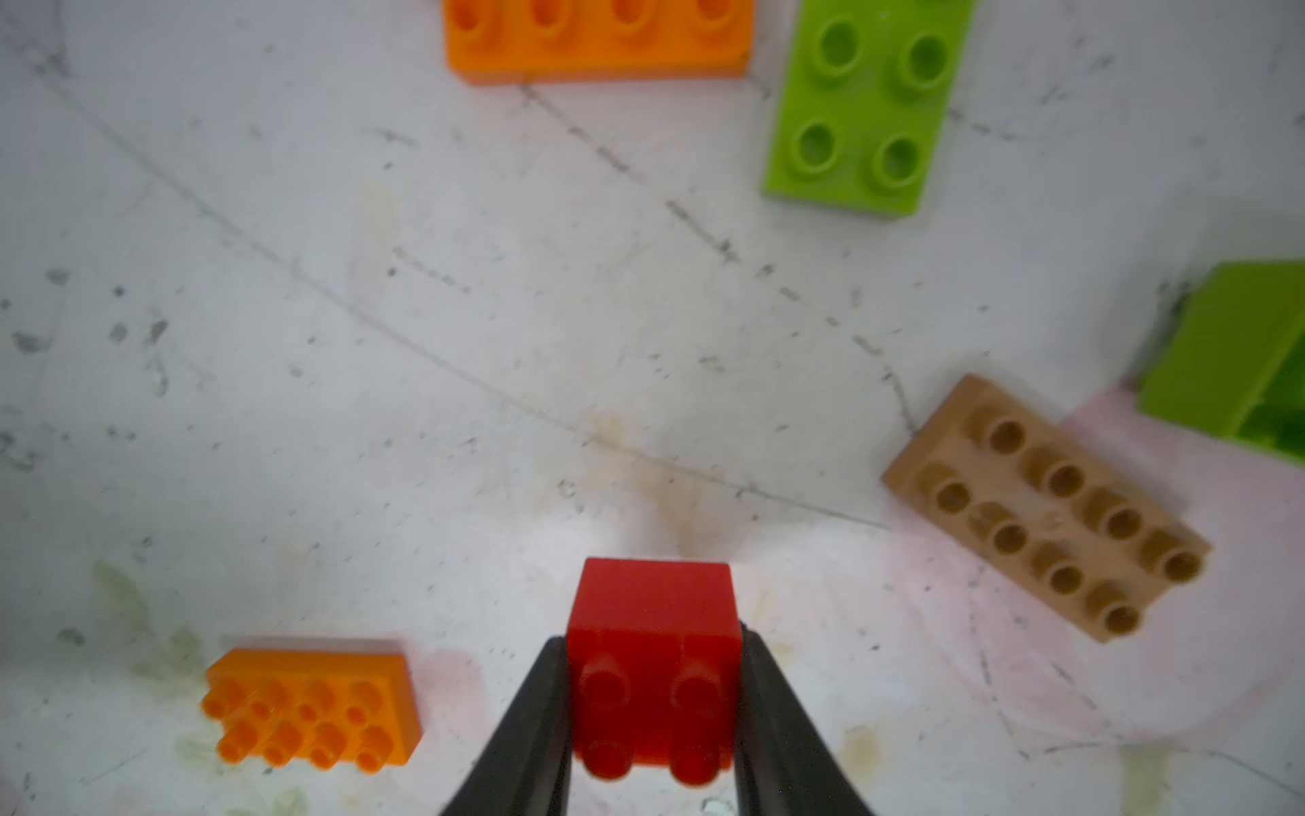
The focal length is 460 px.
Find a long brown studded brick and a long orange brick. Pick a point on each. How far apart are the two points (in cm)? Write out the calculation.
Long brown studded brick: at (1046, 505), depth ≈ 10.6 cm
Long orange brick: at (597, 39), depth ≈ 9.2 cm
Offset in the image plane ≈ 13.7 cm
Depth offset = 10.6 − 9.2 = 1.4 cm
Straight-line distance = √(offset in the image plane² + depth offset²) = √(13.7² + 1.4²) = 13.8 cm
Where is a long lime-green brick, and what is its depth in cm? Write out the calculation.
Position in the image: (868, 106)
Opposite edges: (784, 80), (946, 113)
Apparent size = √((946 − 784)² + (113 − 80)²) = 165 px
Actual size ≈ 3.2 cm
Depth = focal length × actual size / apparent size = 460 × 3.2 / 165 = 8.9 cm
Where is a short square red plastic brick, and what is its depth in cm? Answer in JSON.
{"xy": [653, 608], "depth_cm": 8.7}
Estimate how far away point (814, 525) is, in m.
0.122
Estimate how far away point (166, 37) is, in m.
0.110
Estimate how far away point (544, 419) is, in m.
0.123
